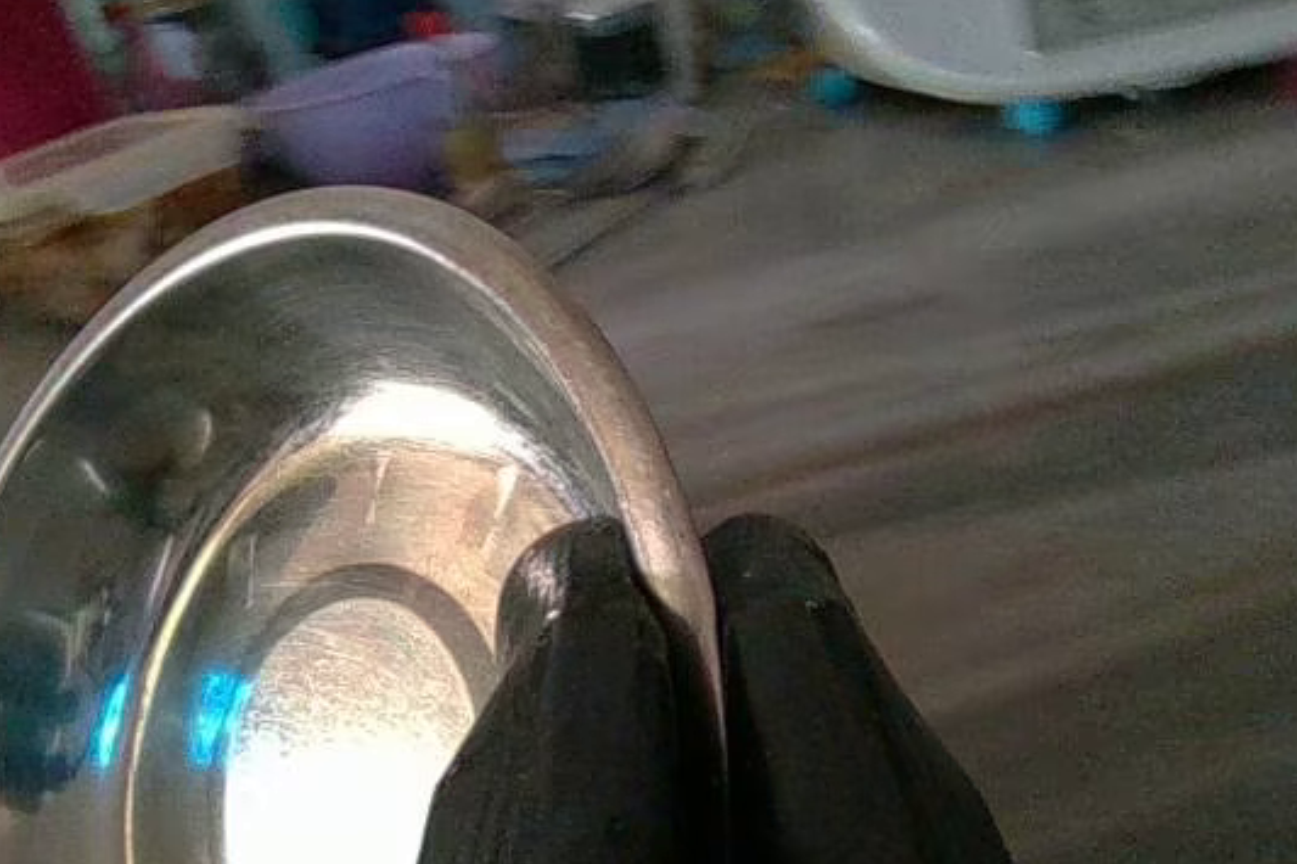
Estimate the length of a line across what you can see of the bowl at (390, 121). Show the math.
Physical size ~ 9.3 cm
Endpoints: (280, 158), (453, 101)
Size in the image = sqrt((453 - 280)**2 + (158 - 101)**2) = 182 px
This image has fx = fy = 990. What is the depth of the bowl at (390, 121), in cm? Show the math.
Depth = focal length * physical size / size in the image = 990 * 9.3 / 182 = 50.6 cm
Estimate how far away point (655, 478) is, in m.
0.09
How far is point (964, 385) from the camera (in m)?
0.23
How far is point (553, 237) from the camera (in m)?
0.40
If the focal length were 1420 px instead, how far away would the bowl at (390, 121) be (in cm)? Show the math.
Depth = focal length * physical size / size in the image = 1420 * 9.3 / 182 = 72.6 cm
